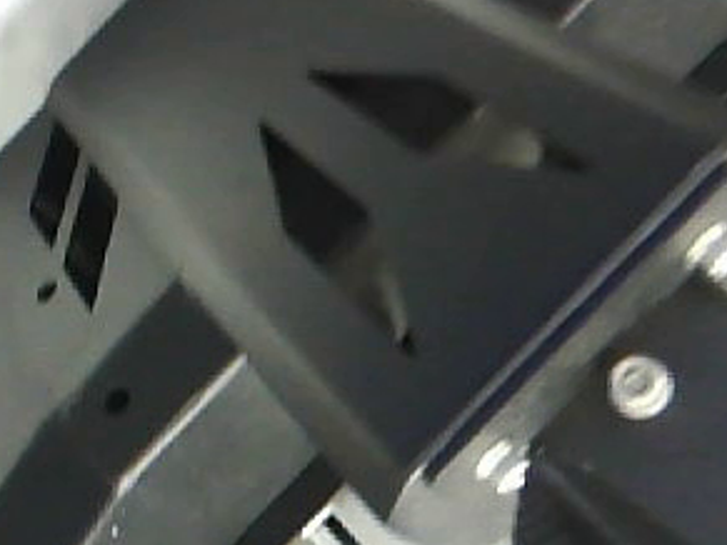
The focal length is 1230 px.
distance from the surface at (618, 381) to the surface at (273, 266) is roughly 7 cm
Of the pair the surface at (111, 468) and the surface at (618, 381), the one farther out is the surface at (111, 468).
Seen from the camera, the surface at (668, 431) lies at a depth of 21 cm.
